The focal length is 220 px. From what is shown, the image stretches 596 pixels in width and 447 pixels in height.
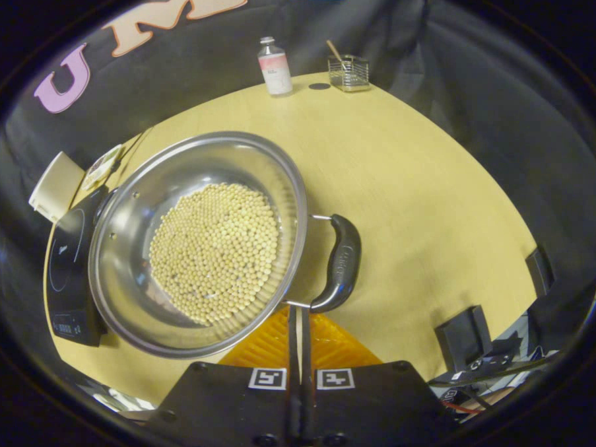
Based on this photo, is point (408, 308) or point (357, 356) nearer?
point (357, 356)

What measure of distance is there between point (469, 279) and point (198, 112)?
2.239 ft

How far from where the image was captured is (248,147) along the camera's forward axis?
223mm

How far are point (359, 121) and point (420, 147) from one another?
12.1 centimetres

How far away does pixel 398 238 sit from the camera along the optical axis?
0.21 m

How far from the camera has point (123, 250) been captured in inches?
8.74

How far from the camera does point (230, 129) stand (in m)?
0.37

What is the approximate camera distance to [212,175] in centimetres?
26.7

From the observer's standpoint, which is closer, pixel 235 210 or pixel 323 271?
pixel 323 271

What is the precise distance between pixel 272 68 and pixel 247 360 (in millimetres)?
527

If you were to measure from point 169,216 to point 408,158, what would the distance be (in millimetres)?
358

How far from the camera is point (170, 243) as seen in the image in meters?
0.24

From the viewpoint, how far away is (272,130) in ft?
1.12

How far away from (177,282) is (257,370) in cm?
19.6

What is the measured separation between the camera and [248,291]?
198 mm

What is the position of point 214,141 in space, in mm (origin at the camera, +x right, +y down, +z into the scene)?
(-105, -117, 233)

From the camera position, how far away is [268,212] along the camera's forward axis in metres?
0.23

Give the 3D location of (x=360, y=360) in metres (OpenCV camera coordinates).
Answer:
(0.029, 0.073, 0.077)

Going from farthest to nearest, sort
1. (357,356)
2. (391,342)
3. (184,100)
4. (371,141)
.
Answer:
(184,100), (371,141), (391,342), (357,356)

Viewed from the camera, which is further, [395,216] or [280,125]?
[280,125]

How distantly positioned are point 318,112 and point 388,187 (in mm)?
235

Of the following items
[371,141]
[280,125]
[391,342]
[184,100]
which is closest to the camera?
[391,342]

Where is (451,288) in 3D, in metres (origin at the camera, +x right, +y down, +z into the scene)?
(0.164, 0.078, 0.173)
